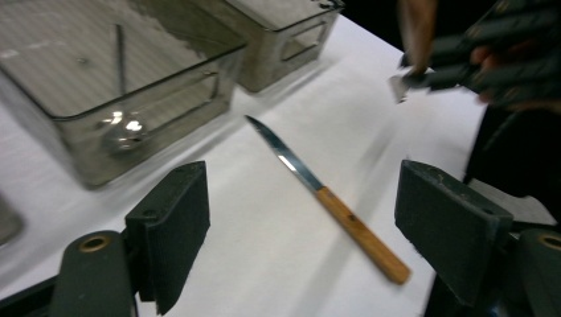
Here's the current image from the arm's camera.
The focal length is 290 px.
Looking through the camera, the spot at pixel (134, 230) is about 6.6 cm away.
The distance from the camera to the spot at pixel (293, 36) is 29.7 cm.
Measured from the camera, the spot at pixel (519, 41) sits behind the spot at pixel (138, 219) by 13.2 cm.
